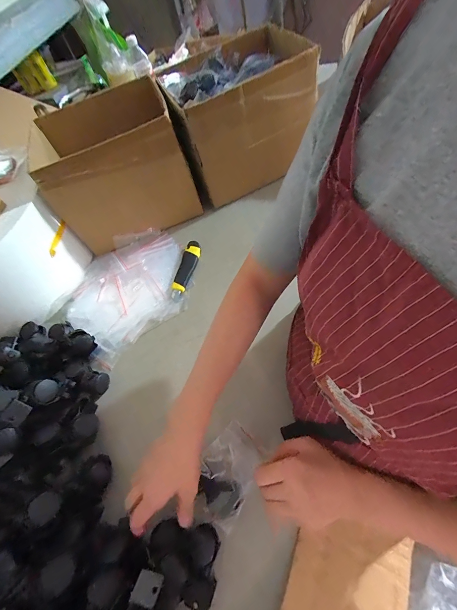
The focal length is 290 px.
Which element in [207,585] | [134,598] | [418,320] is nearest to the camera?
[418,320]

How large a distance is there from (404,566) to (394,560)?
0.044ft

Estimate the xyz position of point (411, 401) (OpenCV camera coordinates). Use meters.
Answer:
(0.133, 0.069, 0.207)

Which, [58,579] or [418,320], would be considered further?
[58,579]

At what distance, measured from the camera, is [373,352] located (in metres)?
0.220

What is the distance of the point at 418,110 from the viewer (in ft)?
0.609

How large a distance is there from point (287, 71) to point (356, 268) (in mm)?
580

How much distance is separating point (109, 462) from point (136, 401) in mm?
106

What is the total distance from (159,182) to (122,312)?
315mm

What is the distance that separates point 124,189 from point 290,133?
413 millimetres

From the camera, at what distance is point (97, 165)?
587 mm

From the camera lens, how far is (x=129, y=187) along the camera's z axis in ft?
2.134

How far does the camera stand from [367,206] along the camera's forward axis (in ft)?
0.725

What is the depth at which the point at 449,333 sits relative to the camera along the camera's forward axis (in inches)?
7.03

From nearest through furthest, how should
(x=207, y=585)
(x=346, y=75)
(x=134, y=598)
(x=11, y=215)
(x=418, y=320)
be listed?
(x=418, y=320) < (x=346, y=75) < (x=134, y=598) < (x=207, y=585) < (x=11, y=215)

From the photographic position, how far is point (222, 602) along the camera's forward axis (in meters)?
0.372

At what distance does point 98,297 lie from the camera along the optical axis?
0.675 m

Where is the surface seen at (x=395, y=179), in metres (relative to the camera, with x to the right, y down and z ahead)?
(0.118, -0.089, 0.202)

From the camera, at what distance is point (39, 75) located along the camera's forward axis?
1.207m

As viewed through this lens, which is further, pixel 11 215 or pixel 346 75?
pixel 11 215

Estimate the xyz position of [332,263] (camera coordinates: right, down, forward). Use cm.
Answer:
(9.1, -3.6, 25.1)

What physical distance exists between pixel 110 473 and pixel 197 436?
18.7 centimetres

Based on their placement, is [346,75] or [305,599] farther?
[305,599]
